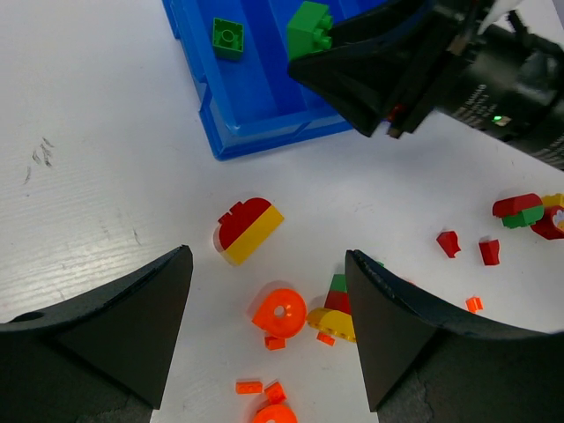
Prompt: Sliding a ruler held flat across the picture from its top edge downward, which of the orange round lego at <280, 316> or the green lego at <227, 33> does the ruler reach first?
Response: the green lego

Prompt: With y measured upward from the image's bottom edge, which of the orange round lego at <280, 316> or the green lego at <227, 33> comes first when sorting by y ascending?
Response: the orange round lego

